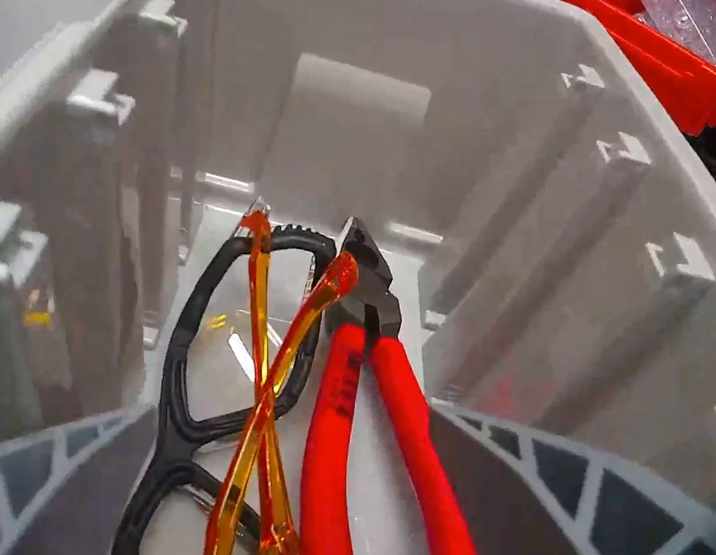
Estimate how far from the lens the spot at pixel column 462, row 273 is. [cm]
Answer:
Measured from the camera, the spot at pixel column 462, row 273 is 25.1cm away.
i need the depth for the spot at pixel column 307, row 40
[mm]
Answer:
Seen from the camera, the spot at pixel column 307, row 40 lies at a depth of 229mm.
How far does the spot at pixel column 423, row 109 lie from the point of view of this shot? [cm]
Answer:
The camera sees the spot at pixel column 423, row 109 at a depth of 24.3cm.
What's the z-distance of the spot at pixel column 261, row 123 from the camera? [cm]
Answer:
In camera coordinates, the spot at pixel column 261, row 123 has a depth of 24.9cm.
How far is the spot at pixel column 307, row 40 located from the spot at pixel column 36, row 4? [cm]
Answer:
From the spot at pixel column 307, row 40 to the spot at pixel column 36, row 4 it is 24.9cm.
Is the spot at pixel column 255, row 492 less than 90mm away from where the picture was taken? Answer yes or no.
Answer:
no
